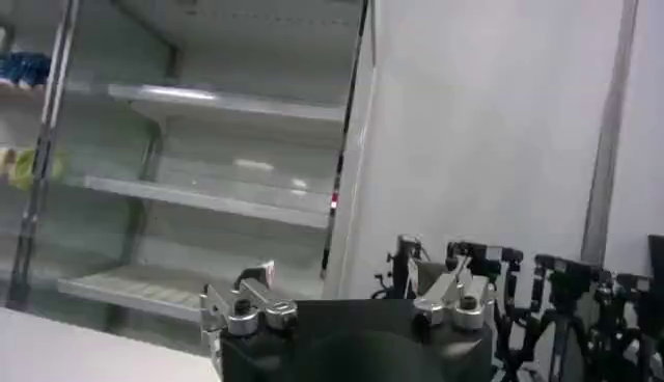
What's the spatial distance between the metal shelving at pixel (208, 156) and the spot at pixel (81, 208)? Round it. Roughly 0.5 m.
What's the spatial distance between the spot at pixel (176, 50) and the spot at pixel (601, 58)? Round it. Roughly 1.9 m.
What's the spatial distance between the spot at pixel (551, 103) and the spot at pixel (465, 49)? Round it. Roughly 0.5 m.
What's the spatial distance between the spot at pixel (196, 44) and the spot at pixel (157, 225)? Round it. Roughly 0.8 m.
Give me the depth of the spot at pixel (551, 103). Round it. I'd estimate 1.5 m.
